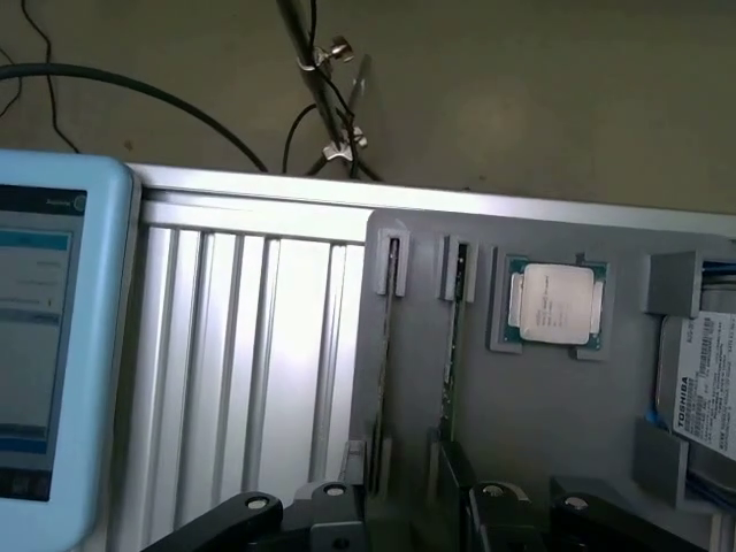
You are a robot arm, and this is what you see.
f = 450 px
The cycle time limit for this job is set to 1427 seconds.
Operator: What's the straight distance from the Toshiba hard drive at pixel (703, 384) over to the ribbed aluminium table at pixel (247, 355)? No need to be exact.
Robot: 24 cm
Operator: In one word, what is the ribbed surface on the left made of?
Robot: Metal
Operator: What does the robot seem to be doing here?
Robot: Handling computer parts
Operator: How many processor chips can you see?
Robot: Just one
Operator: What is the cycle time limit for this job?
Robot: The cycle time limit is 1427 seconds.
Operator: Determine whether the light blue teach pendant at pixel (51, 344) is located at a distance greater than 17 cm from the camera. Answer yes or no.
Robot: yes
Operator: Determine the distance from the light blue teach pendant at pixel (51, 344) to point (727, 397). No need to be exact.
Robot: 33 cm
